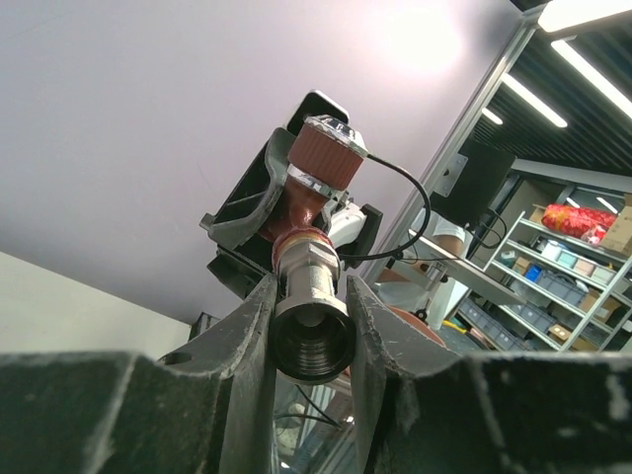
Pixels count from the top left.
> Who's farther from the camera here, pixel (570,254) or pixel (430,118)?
pixel (570,254)
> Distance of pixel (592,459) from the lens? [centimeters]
approx. 2.8cm
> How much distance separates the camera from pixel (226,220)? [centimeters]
approx. 25.1cm
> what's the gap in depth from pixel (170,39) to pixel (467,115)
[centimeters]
approx. 14.2cm
